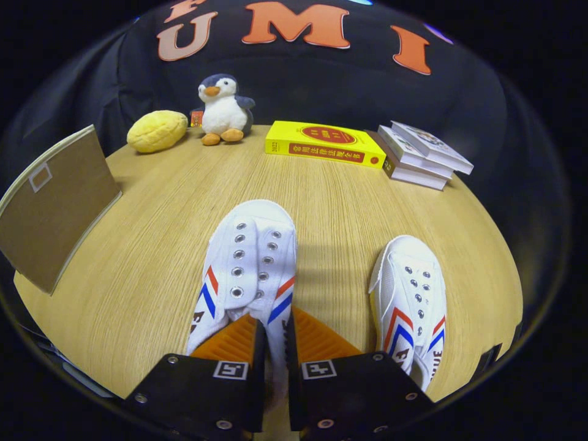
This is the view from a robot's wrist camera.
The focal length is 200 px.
Depth of the tabletop at (152, 256) from the viewer, in mm? Format: JSON
=> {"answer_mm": 202}
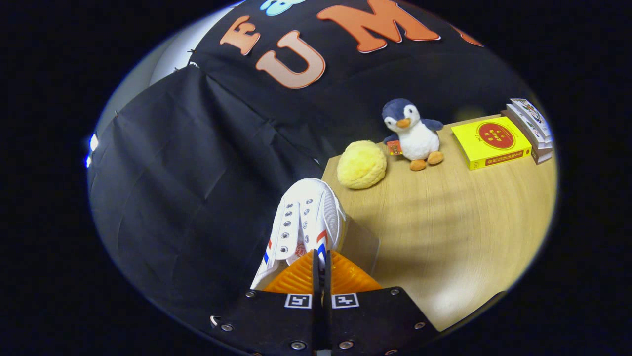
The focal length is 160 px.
Depth of the spot at (217, 92) from the viewer, in mm? Format: JSON
=> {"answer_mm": 701}
